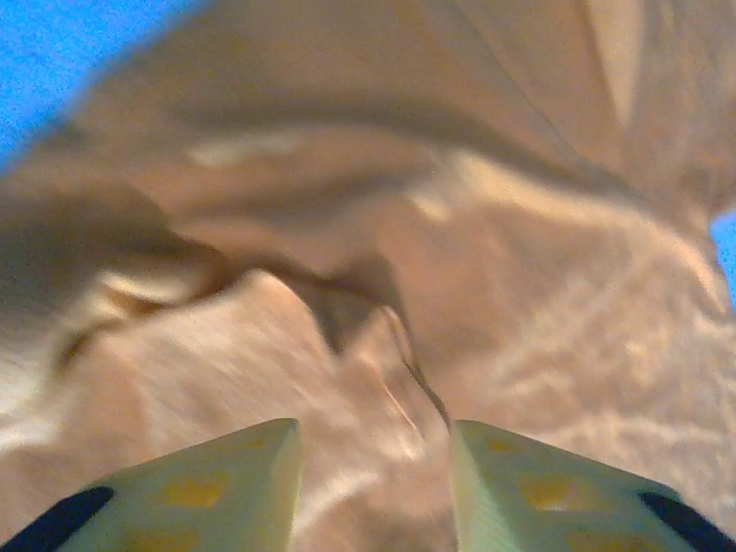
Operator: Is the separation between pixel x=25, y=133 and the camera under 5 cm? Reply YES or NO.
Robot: NO
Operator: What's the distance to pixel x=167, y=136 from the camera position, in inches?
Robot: 5.5 in
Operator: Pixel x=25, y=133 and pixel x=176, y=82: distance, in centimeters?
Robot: 4.5 cm
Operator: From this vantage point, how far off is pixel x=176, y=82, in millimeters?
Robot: 137 mm
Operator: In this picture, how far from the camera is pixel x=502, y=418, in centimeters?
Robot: 21.4 cm
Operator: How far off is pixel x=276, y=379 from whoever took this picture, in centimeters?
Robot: 17.3 cm
